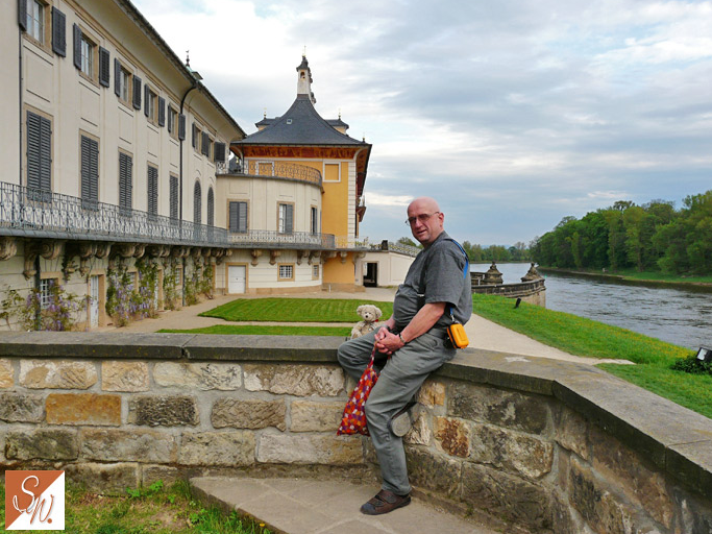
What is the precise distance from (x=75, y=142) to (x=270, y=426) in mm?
14957

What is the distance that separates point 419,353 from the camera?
112 inches

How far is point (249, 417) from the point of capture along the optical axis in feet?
10.8

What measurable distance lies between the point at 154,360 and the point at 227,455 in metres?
0.75

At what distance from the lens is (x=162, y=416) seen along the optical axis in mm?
3305

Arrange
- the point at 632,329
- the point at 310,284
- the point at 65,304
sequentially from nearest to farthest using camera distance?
the point at 65,304 → the point at 632,329 → the point at 310,284

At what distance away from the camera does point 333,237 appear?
35570mm

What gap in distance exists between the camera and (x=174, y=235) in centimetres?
2351

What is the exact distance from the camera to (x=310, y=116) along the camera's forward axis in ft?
134

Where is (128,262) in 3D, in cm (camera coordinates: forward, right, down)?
(1877, -807, -17)

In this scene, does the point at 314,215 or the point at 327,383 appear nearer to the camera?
the point at 327,383

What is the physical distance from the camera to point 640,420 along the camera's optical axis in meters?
2.03

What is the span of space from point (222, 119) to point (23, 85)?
1974 cm

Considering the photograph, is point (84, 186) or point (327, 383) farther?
point (84, 186)

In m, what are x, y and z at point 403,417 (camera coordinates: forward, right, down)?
(2.99, 0.27, 0.85)

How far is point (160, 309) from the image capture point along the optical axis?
21.9 meters

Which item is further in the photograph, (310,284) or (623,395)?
(310,284)

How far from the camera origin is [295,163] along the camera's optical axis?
37.8 m

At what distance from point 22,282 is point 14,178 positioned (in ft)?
8.00

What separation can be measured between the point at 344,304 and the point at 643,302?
31174mm

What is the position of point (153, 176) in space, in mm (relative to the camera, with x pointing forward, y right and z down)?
(21924, -8384, -3738)

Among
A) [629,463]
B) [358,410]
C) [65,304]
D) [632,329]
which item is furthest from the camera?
[632,329]

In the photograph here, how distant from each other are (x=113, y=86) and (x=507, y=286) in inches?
1170
